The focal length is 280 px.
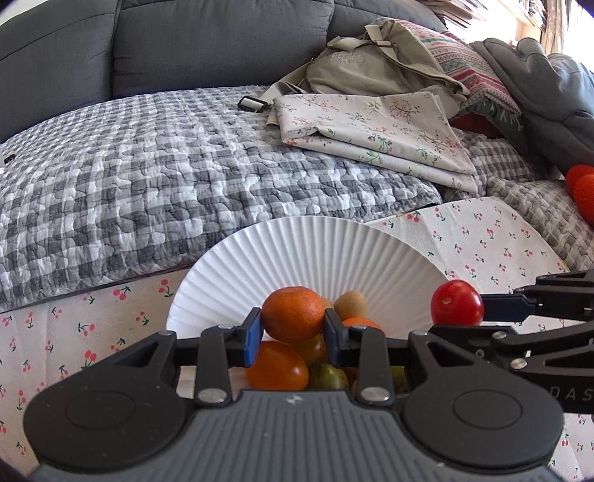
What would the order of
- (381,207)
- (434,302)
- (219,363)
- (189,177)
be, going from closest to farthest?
(219,363), (434,302), (189,177), (381,207)

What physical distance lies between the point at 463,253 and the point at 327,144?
0.207 metres

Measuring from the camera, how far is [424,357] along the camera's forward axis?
0.074 metres

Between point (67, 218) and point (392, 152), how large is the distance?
378mm

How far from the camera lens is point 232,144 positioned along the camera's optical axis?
0.299 m

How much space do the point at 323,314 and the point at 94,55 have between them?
78.4 centimetres

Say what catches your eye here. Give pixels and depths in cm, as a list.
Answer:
- plate (297, 252): 22.3 cm
- orange (293, 313): 14.0 cm
- tomato (457, 302): 14.1 cm

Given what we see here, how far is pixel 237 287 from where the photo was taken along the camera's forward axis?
0.634 feet

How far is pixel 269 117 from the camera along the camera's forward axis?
0.368 m

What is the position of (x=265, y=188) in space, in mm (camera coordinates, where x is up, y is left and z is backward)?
(60, 27, -265)

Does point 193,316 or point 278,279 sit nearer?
point 193,316

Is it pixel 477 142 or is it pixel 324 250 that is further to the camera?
pixel 477 142

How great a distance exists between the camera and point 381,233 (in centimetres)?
23.6

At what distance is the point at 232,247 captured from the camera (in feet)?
0.672

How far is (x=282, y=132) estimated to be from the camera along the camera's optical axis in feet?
0.987

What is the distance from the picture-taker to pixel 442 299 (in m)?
0.148

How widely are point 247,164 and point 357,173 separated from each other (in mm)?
127

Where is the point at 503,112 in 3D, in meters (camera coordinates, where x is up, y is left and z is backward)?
(0.314, -0.479, -0.435)
